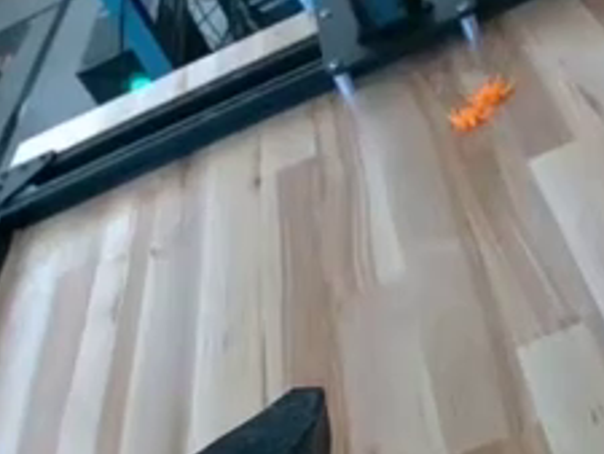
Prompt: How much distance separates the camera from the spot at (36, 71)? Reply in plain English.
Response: From the viewpoint of this photo, the spot at (36, 71) is 169.1in away.

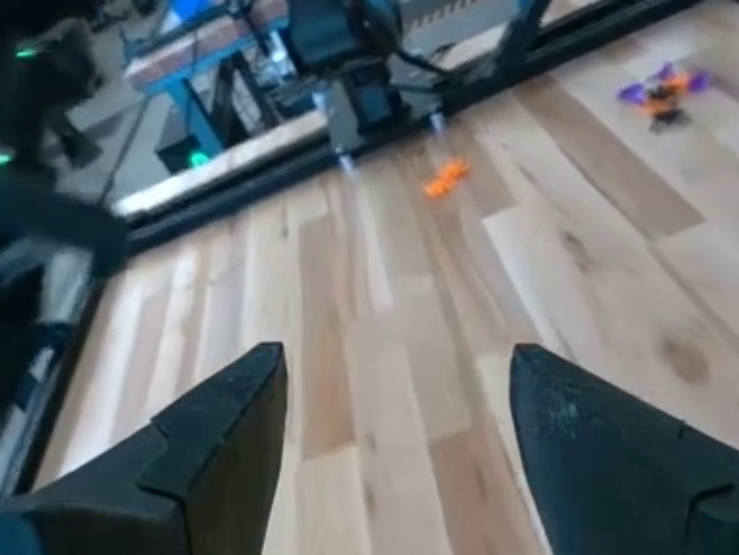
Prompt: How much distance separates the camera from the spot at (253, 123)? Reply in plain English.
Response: From the viewpoint of this photo, the spot at (253, 123) is 101.8in away.

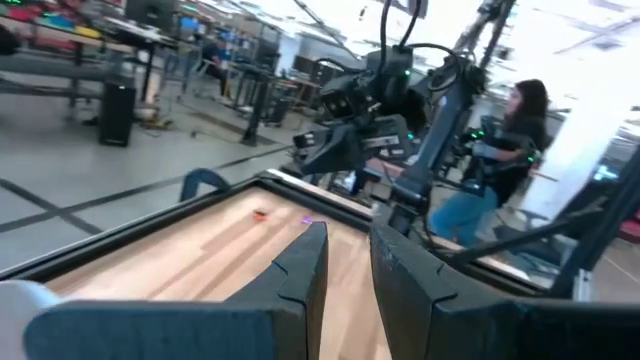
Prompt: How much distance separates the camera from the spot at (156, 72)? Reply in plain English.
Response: From the viewpoint of this photo, the spot at (156, 72) is 176.9in away.

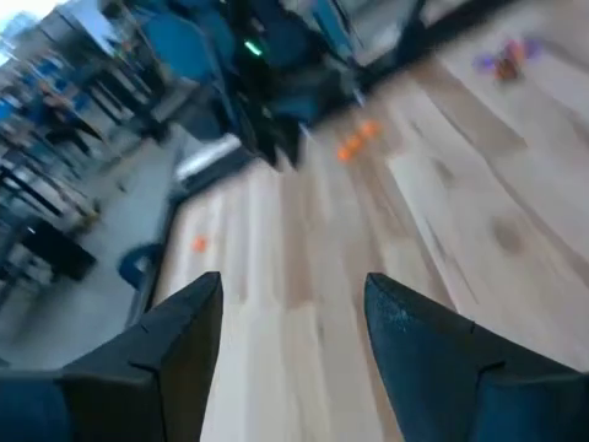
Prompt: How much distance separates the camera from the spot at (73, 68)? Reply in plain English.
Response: From the viewpoint of this photo, the spot at (73, 68) is 183.6in away.

